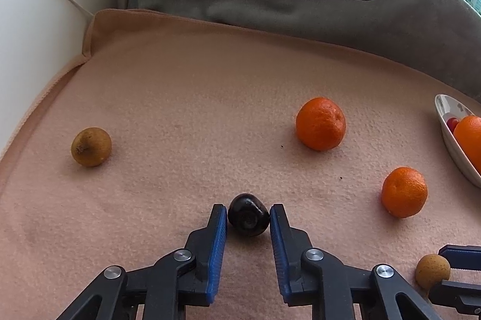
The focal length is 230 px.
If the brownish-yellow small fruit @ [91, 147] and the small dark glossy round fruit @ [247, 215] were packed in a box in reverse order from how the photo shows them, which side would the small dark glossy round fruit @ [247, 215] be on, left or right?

left

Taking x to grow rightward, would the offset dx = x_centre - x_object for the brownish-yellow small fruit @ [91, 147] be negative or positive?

positive

